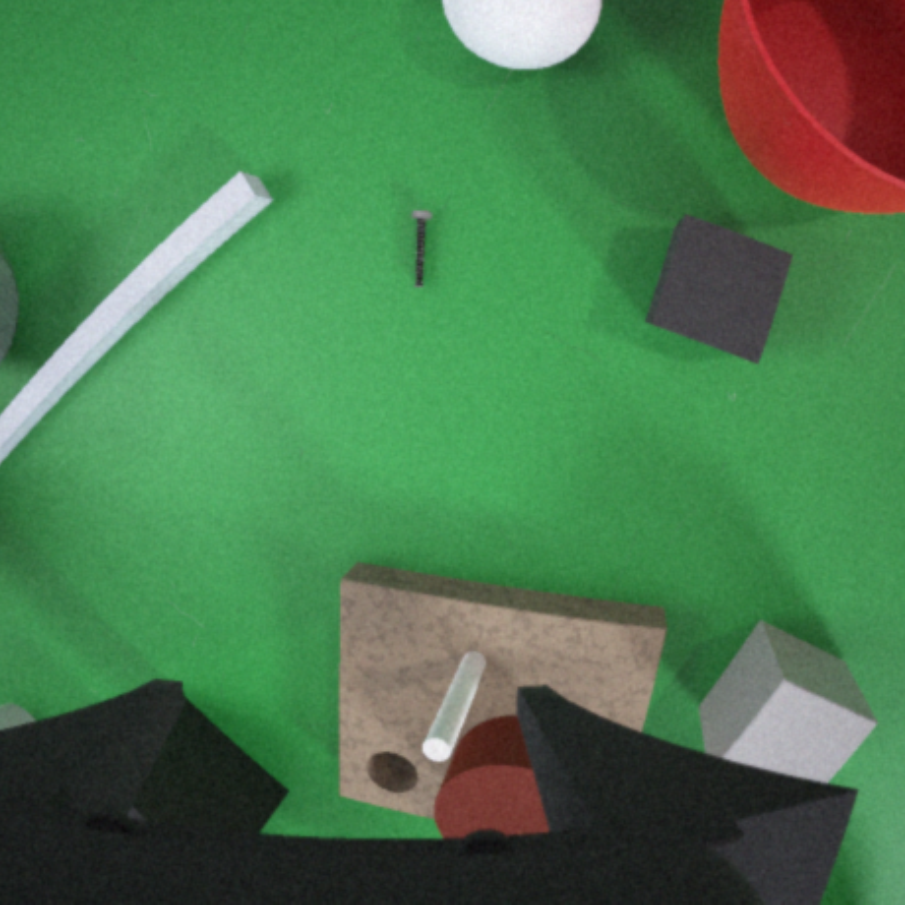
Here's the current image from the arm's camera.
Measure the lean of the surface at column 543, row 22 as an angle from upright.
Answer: 39°.
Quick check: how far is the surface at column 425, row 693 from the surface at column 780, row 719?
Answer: 4.3 inches.
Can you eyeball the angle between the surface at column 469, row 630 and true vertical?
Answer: 90°.
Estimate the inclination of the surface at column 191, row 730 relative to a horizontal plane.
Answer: 90°.
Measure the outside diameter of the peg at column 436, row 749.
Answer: 0.3 inches.
